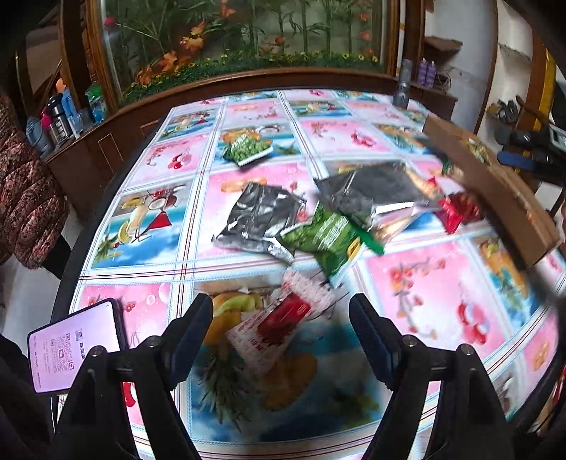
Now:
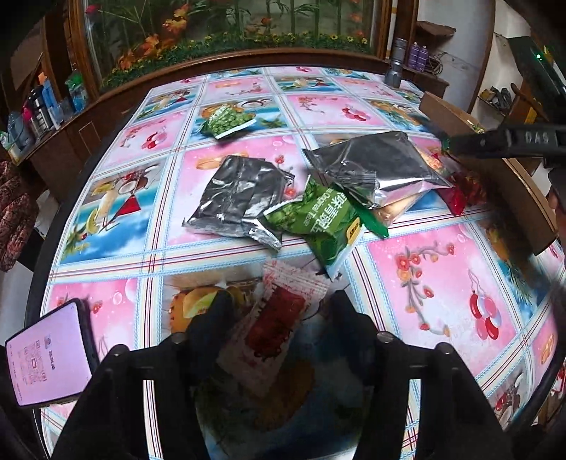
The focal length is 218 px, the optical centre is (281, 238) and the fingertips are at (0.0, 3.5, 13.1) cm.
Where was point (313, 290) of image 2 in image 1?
[321, 296]
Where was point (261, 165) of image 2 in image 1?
[279, 192]
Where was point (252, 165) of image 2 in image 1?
[270, 192]
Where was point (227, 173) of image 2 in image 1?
[249, 198]
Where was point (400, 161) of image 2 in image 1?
[395, 189]
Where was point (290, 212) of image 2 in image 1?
[301, 232]
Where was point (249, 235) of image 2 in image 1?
[268, 251]
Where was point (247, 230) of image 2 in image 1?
[266, 247]
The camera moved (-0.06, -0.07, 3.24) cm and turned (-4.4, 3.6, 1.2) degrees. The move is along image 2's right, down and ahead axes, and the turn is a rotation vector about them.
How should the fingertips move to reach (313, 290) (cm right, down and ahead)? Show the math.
Match in image 1: (321, 296)
Lens distortion: too large to triangulate
Estimated depth ≈ 11.8 cm
Right of the camera = (x - centre x) × depth / focal length = (313 - 281) × 11.8 / 218 = 1.7 cm
Down from the camera = (y - centre y) × depth / focal length = (290 - 238) × 11.8 / 218 = 2.8 cm
From the fingertips = (right, down, depth) - fingertips = (1.7, 2.8, 11.8) - (0.0, 3.5, 13.1) = (1.7, -0.7, -1.3) cm
Would the fingertips close on that exact spot? yes
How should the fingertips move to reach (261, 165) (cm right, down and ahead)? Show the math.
Match in image 1: (279, 192)
Lens distortion: small
Without the rotation = (279, 192) rotated by (4.4, -3.6, -1.2) degrees = (264, 174)
Parallax in y = 174 - 165 = 9 px, too small to triangulate
Estimated depth ≈ 16.3 cm
Right of the camera ≈ -1.5 cm
Down from the camera ≈ -5.7 cm
From the fingertips = (right, down, depth) - fingertips = (-1.5, -5.7, 16.3) - (0.0, 3.5, 13.1) = (-1.5, -9.2, 3.2) cm
Would the fingertips close on that exact spot? no
